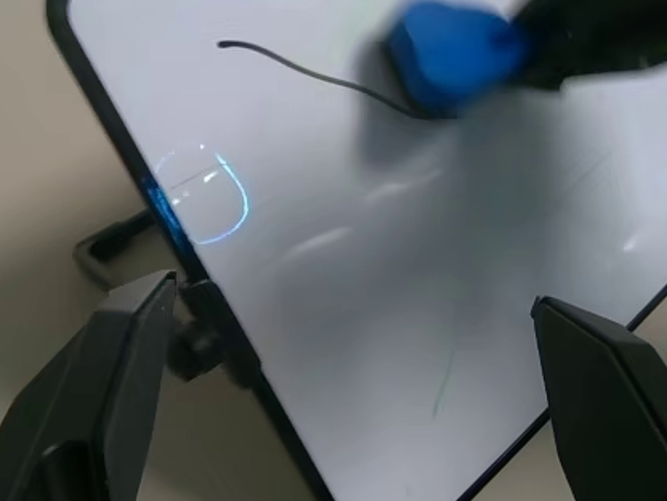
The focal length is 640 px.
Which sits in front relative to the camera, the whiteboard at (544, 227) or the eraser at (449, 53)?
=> the eraser
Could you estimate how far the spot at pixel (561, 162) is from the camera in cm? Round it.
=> ~25 cm
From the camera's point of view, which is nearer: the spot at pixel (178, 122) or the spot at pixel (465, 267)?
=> the spot at pixel (178, 122)
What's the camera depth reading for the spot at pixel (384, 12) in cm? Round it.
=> ~20 cm
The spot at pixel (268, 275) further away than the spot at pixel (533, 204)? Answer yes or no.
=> no
